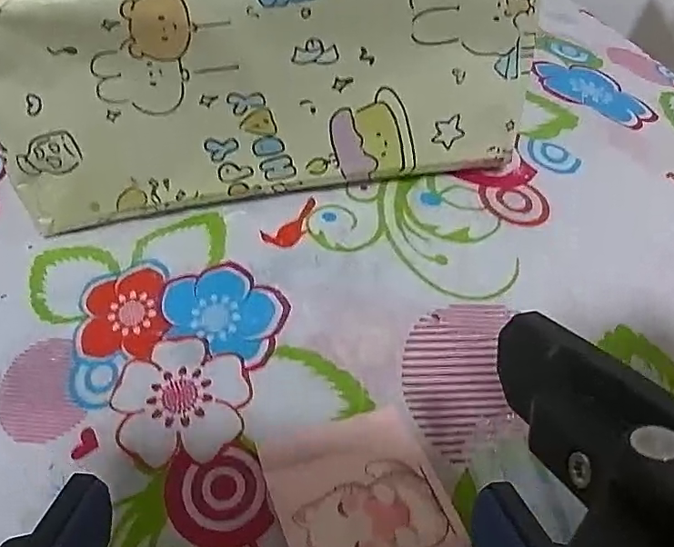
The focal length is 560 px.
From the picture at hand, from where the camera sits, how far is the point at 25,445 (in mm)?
136

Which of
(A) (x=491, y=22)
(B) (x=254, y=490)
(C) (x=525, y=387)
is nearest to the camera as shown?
(C) (x=525, y=387)

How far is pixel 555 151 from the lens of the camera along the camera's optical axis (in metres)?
0.253

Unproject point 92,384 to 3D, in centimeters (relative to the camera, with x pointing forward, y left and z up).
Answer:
(15.3, 7.3, -3.2)

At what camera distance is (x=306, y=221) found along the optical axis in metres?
0.207

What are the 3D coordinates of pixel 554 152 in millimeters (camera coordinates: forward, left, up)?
(252, -105, 60)

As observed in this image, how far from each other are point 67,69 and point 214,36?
4.6 centimetres

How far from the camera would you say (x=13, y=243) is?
0.645ft

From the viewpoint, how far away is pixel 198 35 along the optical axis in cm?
15.4

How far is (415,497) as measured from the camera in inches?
4.89

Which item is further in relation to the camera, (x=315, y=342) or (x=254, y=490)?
(x=315, y=342)

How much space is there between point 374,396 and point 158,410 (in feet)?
0.200

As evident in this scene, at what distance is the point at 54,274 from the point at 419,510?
148 millimetres

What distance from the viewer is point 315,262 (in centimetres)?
19.1

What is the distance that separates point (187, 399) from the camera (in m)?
0.151

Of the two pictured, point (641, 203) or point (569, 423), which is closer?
point (569, 423)

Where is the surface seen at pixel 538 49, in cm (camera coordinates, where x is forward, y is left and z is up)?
(35.1, -14.2, 15.8)

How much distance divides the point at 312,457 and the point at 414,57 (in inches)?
5.30

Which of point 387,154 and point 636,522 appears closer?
point 636,522

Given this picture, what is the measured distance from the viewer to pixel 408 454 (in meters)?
0.137

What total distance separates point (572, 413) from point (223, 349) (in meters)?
0.115

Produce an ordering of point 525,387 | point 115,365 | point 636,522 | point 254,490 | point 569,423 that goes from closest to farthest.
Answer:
point 636,522 < point 569,423 < point 525,387 < point 254,490 < point 115,365

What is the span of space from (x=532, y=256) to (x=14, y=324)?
7.34 inches
